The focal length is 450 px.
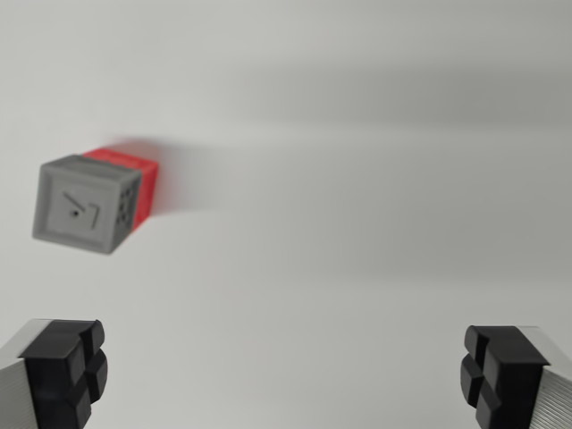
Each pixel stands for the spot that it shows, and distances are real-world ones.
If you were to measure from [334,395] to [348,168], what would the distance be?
0.243 metres

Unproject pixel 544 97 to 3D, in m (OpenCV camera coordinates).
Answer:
(0.227, -0.107, 0.412)

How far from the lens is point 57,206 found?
317 millimetres

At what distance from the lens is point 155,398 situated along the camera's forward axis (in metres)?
0.476

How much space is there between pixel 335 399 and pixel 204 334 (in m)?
0.157

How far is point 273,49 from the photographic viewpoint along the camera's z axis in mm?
395

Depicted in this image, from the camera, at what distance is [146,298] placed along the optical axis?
448 millimetres

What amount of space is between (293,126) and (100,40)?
0.180 m

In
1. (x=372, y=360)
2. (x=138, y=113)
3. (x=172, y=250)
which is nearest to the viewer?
(x=138, y=113)

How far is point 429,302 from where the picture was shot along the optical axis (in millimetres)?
460

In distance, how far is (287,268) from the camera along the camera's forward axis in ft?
1.461

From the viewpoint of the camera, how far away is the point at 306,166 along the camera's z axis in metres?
0.421

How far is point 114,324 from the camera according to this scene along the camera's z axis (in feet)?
1.490

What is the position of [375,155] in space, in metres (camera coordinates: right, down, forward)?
(0.077, -0.056, 0.420)

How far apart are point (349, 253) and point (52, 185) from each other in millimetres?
262

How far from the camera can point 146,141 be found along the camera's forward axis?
0.411 m

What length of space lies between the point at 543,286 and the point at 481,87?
0.691 ft

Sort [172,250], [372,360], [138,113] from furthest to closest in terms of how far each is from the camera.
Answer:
[372,360] → [172,250] → [138,113]

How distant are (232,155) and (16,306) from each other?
0.260 metres

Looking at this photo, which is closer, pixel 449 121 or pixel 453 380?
pixel 449 121

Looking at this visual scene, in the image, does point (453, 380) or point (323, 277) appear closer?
point (323, 277)

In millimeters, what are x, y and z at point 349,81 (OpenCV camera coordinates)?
(51, -119, 403)

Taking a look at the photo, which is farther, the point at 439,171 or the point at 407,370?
the point at 407,370
